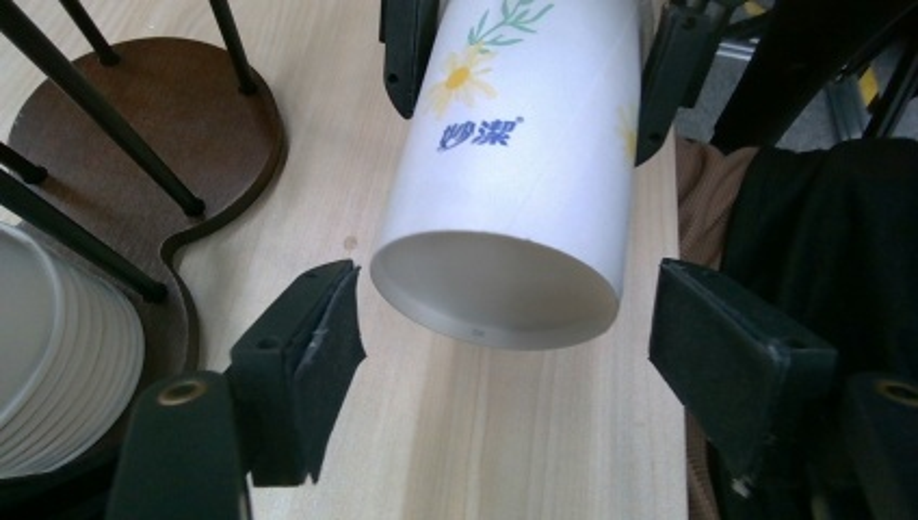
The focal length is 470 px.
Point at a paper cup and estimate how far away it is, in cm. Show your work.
Pixel: (499, 263)
Edges: (404, 160), (628, 179)
Size in pixels = sqrt((628 - 404)^2 + (179 - 160)^2) = 225 px
Physical size ≈ 4.6 cm
Distance from the camera = focal length * physical size / size in pixels = 470 * 4.6 / 225 = 9.6 cm
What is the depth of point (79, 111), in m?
0.202
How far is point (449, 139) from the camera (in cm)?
9.1
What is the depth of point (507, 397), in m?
0.187
